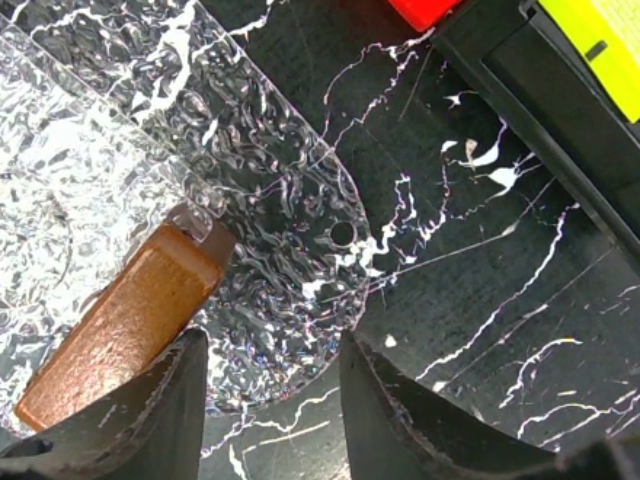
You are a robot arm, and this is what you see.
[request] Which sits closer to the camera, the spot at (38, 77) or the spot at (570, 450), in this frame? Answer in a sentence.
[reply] From the camera's viewpoint, the closer of the spot at (38, 77) and the spot at (570, 450) is the spot at (38, 77).
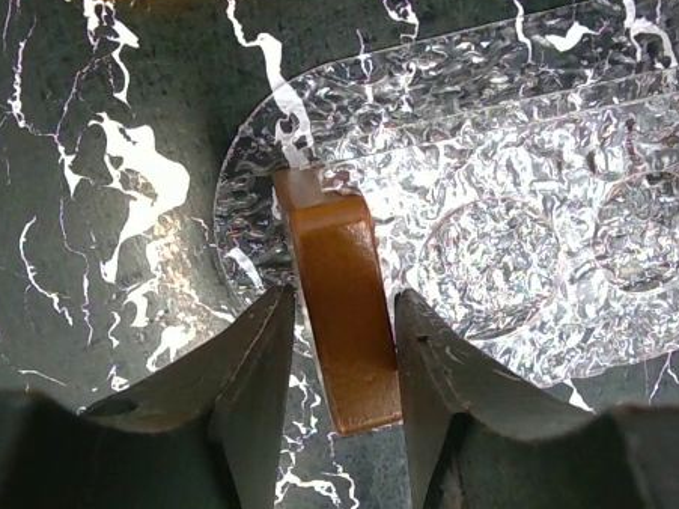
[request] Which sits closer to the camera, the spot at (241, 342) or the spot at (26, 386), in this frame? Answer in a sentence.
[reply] From the camera's viewpoint, the closer of the spot at (241, 342) and the spot at (26, 386) is the spot at (241, 342).
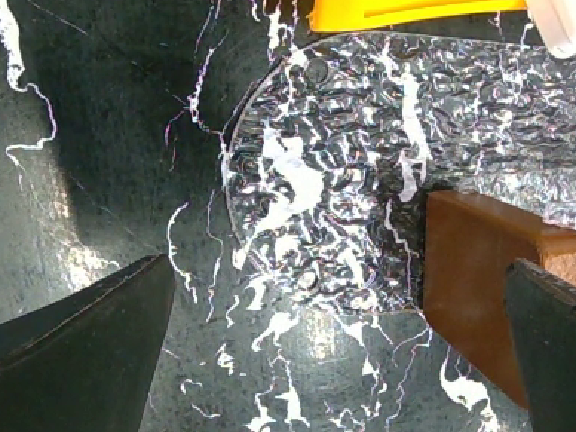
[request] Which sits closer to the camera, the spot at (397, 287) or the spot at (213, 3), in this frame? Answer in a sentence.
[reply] From the camera's viewpoint, the closer of the spot at (397, 287) and the spot at (213, 3) is the spot at (213, 3).
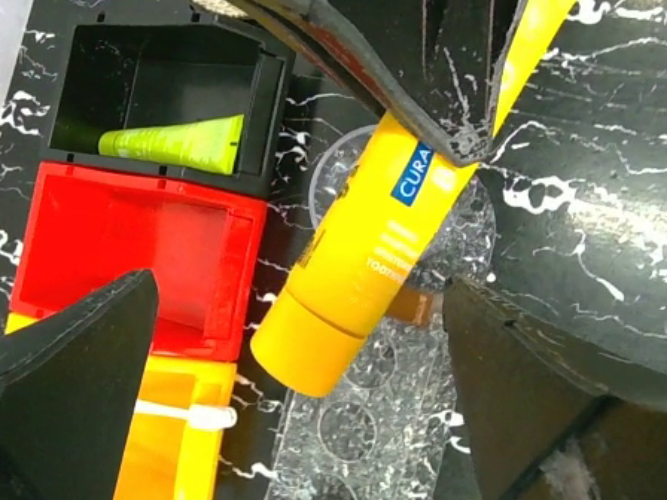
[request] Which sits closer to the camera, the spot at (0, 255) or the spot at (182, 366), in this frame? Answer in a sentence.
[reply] From the camera's viewpoint, the closer of the spot at (0, 255) and the spot at (182, 366) is the spot at (182, 366).
